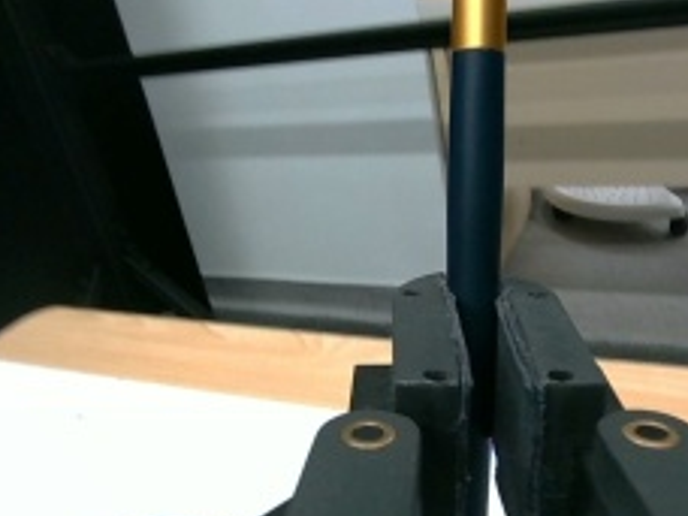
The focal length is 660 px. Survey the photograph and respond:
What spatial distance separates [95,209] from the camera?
1455 mm

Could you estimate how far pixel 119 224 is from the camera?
1.509 meters

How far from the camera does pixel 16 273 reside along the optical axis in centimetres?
138.2

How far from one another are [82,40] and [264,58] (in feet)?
1.542

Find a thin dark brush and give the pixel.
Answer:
[475, 218]

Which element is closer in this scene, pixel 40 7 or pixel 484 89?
pixel 484 89

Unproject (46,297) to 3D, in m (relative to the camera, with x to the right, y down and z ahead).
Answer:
(-0.619, 0.085, 1.443)

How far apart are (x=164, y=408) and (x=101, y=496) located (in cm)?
6.7

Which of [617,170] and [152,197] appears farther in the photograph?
[152,197]

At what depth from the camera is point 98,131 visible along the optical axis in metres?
1.457

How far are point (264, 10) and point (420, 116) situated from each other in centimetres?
38.0

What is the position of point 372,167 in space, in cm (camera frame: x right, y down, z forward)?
(6.6, -19.5, 143.9)

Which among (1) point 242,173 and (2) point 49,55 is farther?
(1) point 242,173

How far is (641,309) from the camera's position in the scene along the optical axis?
55.27 inches

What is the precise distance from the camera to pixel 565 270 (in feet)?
5.339

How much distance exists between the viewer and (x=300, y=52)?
1.063 m

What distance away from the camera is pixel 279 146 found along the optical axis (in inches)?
59.34

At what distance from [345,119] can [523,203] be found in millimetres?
681
